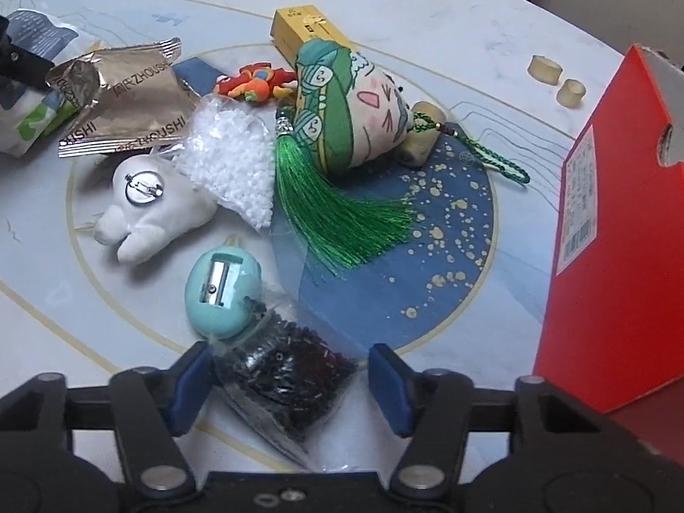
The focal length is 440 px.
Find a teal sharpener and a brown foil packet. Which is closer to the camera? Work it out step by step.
Teal sharpener: at (223, 285), depth ≈ 17.3 cm
Brown foil packet: at (132, 100), depth ≈ 20.8 cm
Depths: 17.3 < 20.8
Closer to the camera: teal sharpener
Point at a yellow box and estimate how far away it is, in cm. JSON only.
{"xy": [295, 26], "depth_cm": 27.0}
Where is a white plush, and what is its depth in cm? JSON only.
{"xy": [145, 229], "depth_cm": 18.6}
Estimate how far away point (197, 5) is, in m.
0.347
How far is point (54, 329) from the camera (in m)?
0.176
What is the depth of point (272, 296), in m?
0.187
